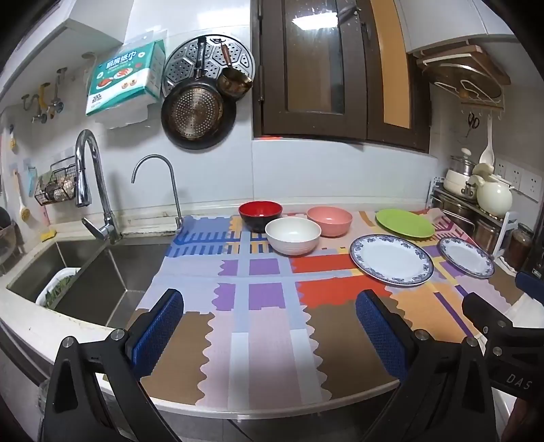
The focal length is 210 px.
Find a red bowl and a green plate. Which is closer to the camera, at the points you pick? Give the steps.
Red bowl: at (255, 220), depth ≈ 51.9 cm
Green plate: at (405, 223), depth ≈ 60.4 cm
Comparison: 51.9 < 60.4
Answer: red bowl
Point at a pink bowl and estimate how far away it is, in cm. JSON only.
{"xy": [337, 217], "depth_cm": 58.2}
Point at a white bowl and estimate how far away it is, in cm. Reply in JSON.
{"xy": [291, 235], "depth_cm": 51.5}
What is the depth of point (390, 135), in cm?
63.7
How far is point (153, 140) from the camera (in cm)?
52.9
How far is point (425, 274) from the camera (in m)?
0.35
